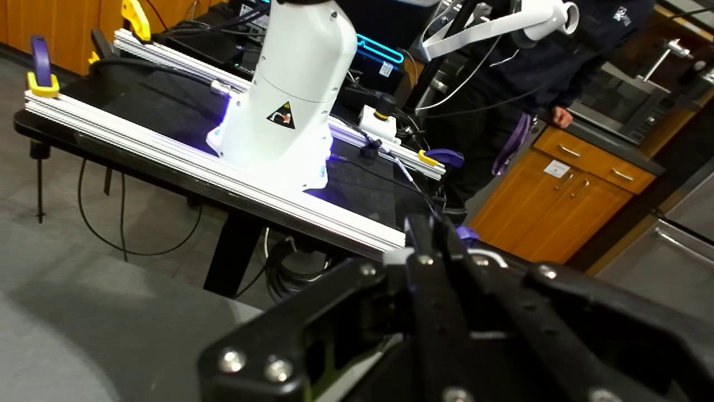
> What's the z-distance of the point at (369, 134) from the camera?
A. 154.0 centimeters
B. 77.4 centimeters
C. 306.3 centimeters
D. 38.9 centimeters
B
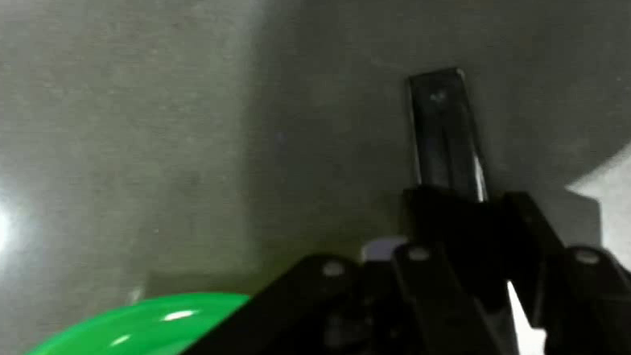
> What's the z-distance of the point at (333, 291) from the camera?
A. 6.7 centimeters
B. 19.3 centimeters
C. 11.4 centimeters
C
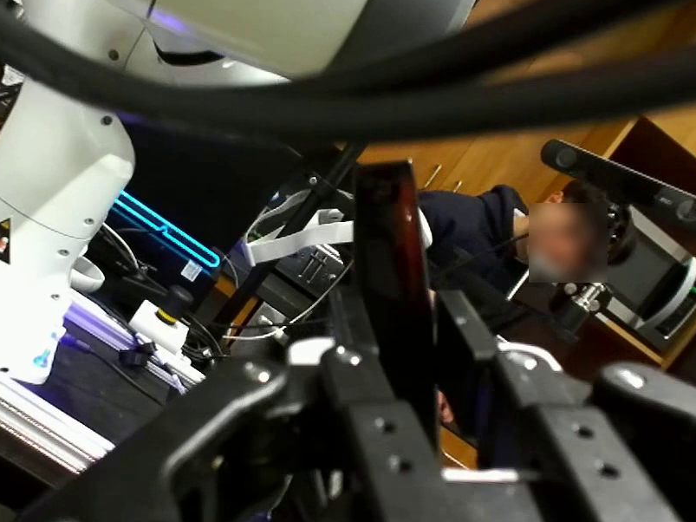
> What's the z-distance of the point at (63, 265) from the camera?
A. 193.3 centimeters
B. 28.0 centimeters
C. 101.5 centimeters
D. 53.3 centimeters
D
